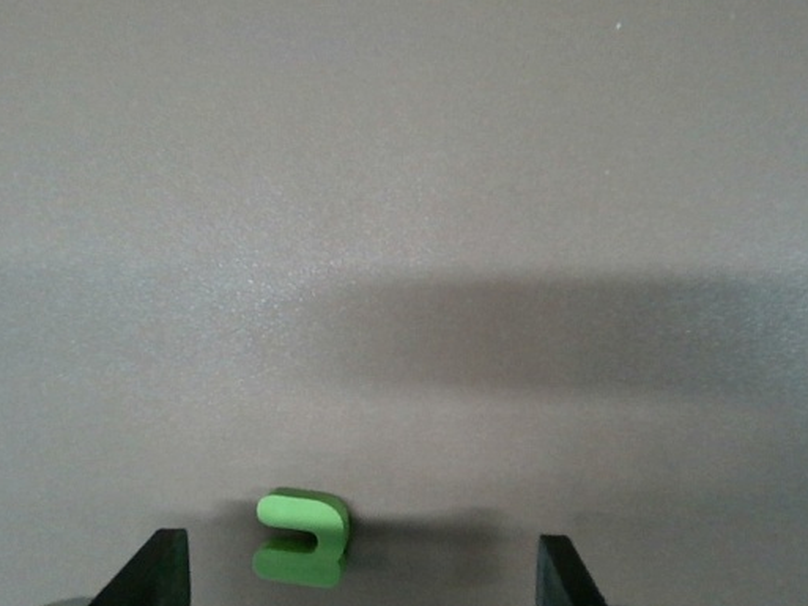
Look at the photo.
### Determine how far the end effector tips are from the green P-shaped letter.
1.4 cm.

